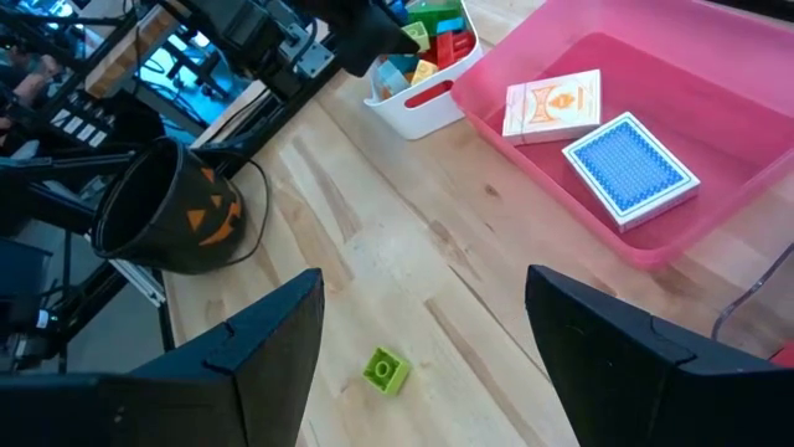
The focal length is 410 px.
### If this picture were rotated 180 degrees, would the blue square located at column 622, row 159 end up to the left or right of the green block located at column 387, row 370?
Left

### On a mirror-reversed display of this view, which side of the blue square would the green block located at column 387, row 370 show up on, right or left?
Right

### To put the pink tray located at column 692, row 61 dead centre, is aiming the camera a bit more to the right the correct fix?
Yes

